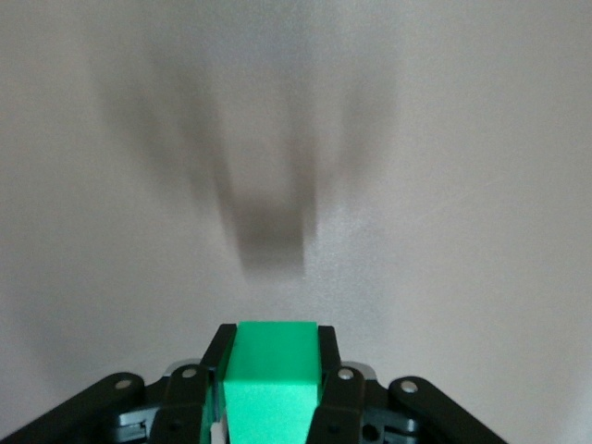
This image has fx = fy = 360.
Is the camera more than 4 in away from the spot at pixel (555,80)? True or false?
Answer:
True.
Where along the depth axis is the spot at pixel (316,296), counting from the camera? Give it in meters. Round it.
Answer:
0.22 m.
